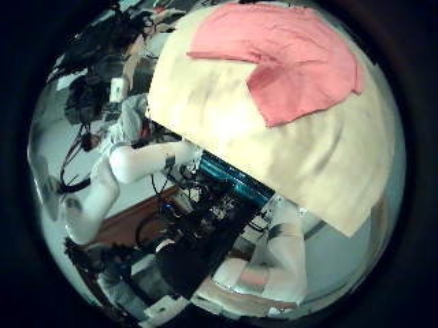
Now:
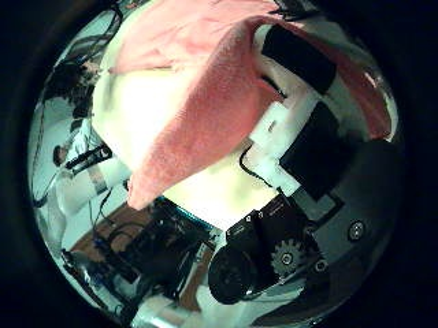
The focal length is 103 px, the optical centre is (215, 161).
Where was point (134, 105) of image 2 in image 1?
[226, 99]
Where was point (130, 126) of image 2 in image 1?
[218, 113]
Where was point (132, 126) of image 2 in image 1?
[220, 113]
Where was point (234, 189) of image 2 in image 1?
[298, 156]
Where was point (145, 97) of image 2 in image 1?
[240, 96]
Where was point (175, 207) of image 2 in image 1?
[233, 185]
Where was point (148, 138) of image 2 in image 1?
[238, 123]
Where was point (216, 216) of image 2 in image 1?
[281, 181]
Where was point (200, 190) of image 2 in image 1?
[275, 159]
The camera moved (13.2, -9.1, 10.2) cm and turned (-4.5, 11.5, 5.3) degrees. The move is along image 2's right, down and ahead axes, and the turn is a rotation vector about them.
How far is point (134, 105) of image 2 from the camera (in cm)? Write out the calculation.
Match in image 1: (226, 99)
Lens distortion: too large to triangulate
Depth ≈ 16.7 cm
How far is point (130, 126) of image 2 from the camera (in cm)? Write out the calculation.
Match in image 1: (218, 113)
Lens distortion: too large to triangulate
Depth ≈ 19.1 cm
